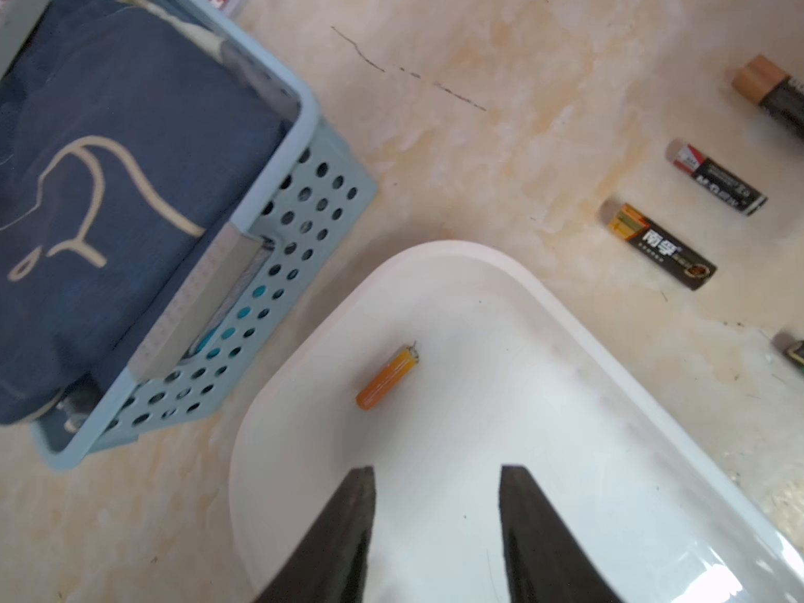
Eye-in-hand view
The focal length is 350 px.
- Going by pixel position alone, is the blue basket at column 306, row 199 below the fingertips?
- No.
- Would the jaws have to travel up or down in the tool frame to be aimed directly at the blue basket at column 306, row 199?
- Up.
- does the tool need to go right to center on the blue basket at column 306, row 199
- No.
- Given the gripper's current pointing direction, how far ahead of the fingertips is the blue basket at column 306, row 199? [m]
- 0.122 metres.
